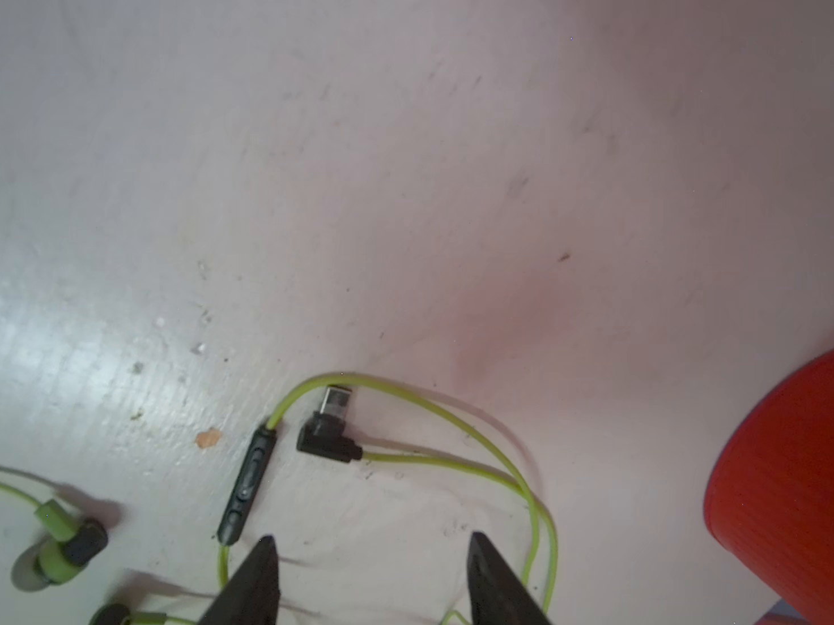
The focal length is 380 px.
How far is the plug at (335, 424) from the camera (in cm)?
10.9
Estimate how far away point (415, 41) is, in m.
0.087
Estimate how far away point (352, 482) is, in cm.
12.7
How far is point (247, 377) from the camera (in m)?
0.108
